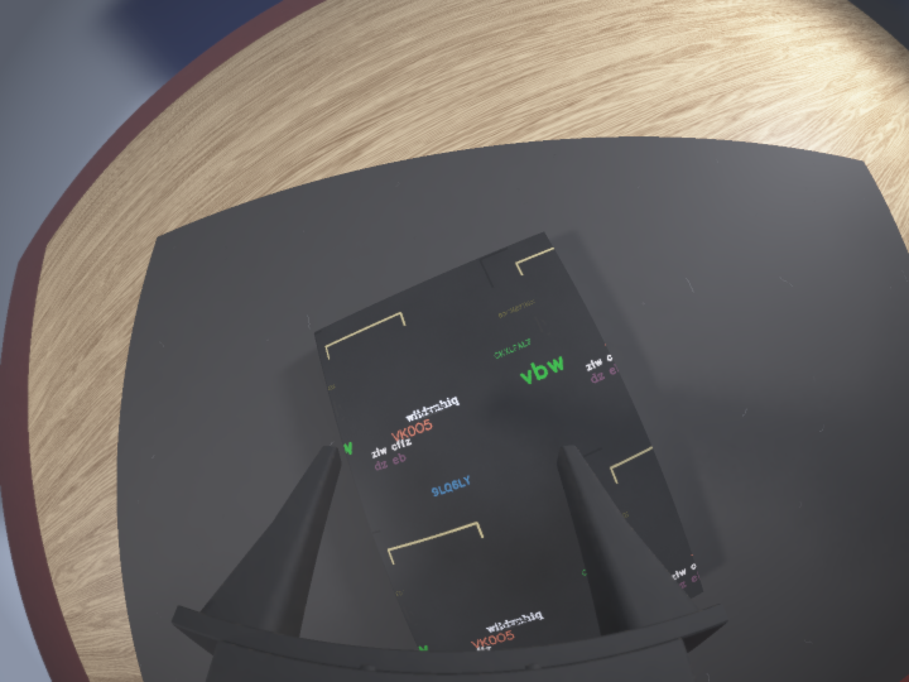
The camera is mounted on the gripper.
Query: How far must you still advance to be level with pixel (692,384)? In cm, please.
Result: Around 4.1 cm.
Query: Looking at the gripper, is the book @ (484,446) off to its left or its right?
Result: Right.
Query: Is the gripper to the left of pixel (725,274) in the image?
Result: Yes.
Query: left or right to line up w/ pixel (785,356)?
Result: Right.
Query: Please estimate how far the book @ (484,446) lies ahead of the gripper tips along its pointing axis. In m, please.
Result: Around 0.029 m.
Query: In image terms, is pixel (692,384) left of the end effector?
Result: No.
